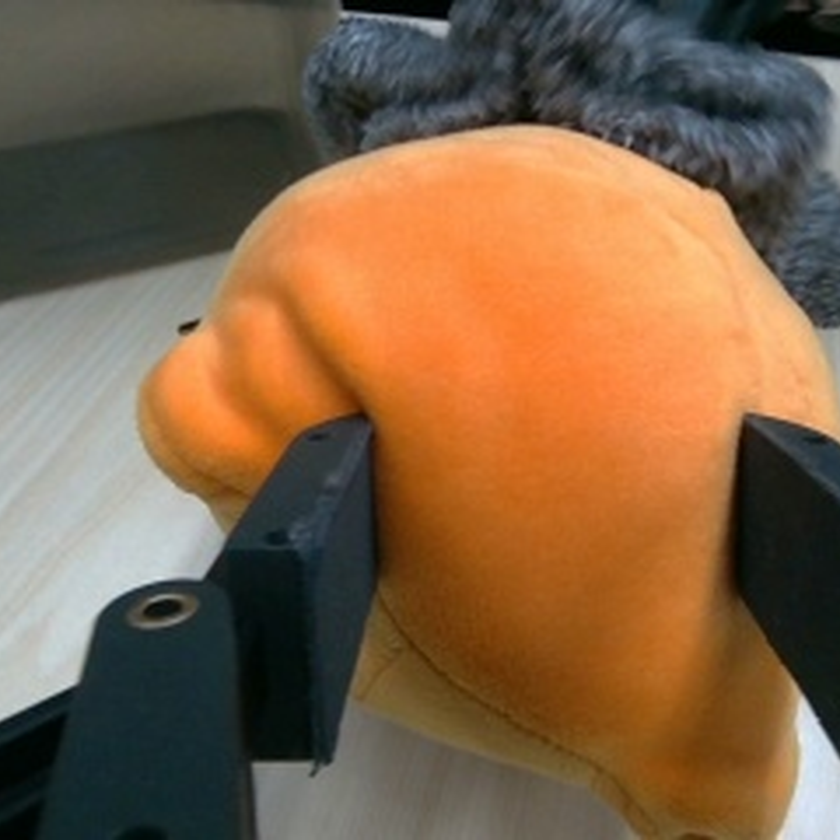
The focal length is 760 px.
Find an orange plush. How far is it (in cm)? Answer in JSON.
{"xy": [519, 456], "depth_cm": 9.3}
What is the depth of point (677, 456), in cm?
9.3
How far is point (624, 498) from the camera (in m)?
0.09
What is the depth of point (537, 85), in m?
0.14
